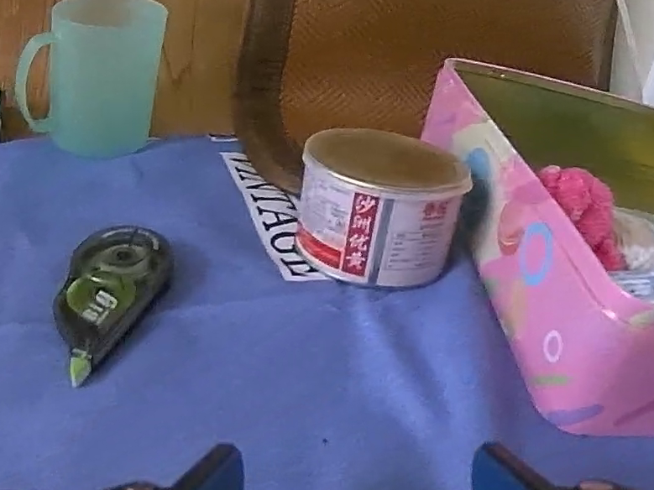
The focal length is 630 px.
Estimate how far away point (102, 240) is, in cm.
26.9
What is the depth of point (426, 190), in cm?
28.0
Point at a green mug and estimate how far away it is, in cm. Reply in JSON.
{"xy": [107, 39], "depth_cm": 33.2}
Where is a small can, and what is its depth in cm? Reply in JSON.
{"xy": [382, 198], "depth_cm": 27.5}
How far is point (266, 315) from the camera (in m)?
0.269
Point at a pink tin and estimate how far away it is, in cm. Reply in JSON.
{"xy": [605, 362], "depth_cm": 22.4}
